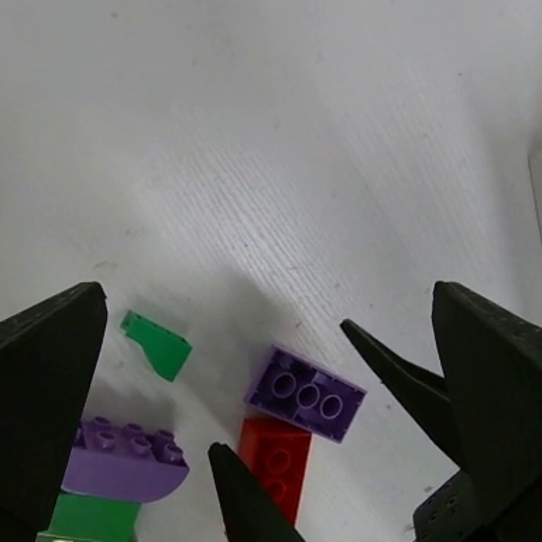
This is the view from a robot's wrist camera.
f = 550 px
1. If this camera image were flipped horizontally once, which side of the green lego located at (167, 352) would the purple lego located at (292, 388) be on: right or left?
left
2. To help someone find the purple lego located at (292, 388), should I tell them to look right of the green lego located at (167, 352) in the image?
yes
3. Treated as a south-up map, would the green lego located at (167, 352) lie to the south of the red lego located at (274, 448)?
yes
